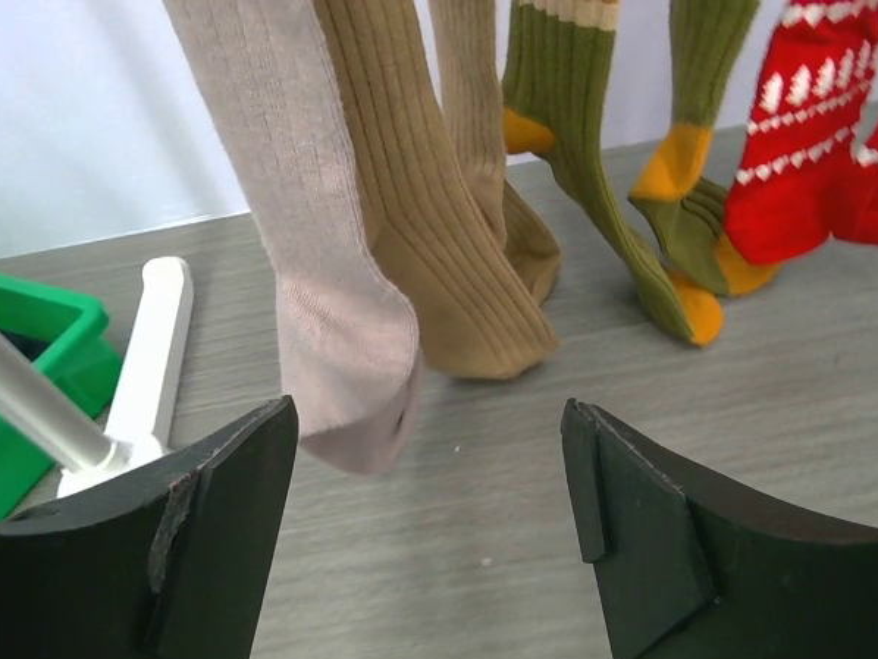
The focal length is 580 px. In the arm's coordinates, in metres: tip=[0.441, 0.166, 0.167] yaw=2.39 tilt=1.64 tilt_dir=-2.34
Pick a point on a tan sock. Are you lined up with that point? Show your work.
Tan sock: pixel (435, 245)
Going straight down, the gripper lands at: (491, 619)
Error right in the image ≈ -0.004 m
Error up in the image ≈ 0.103 m
Image right, in the arm's axes = (cos(yaw), sin(yaw)) = (cos(2.39), sin(2.39)) = (-0.731, 0.683)
Image up, in the arm's axes = (-sin(yaw), cos(yaw)) = (-0.683, -0.731)
Move = error right × image right + error up × image up = -0.004 × (-0.731, 0.683) + 0.103 × (-0.683, -0.731) = (-0.067, -0.078) m
Target = tip + move = (0.441, 0.166) + (-0.067, -0.078) = (0.374, 0.088) m
Distance to move = √((-0.067)² + (-0.078)²) = 0.103 m
Lined up (within 0.02 m)? 0.103 ≥ 0.02, so no
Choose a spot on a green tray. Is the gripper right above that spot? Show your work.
Green tray: pixel (80, 363)
Going straight down, the gripper lands at: (491, 619)
Error right in the image ≈ -0.232 m
Error up in the image ≈ 0.139 m
Image right, in the arm's axes = (cos(yaw), sin(yaw)) = (cos(2.39), sin(2.39)) = (-0.731, 0.683)
Image up, in the arm's axes = (-sin(yaw), cos(yaw)) = (-0.683, -0.731)
Move = error right × image right + error up × image up = -0.232 × (-0.731, 0.683) + 0.139 × (-0.683, -0.731) = (0.075, -0.260) m
Target = tip + move = (0.441, 0.166) + (0.075, -0.260) = (0.516, -0.094) m
Distance to move = √(0.075² + (-0.260)²) = 0.271 m
Lined up (within 0.02 m)? 0.271 ≥ 0.02, so no
